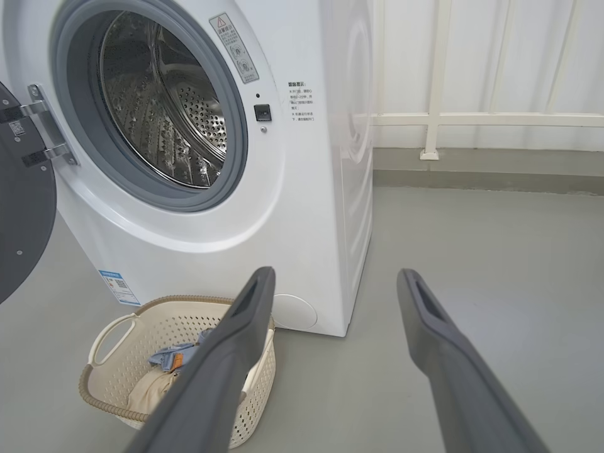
1. Does the surface at 157,306 or the white railing at 490,120 sit farther from the camera?
the white railing at 490,120
2. Which one is deeper in the image, the surface at 493,129 or the surface at 44,54?
the surface at 493,129
3. Length of the straight line joining the white railing at 490,120 and the surface at 44,54 (inches)?
about 45.3 in
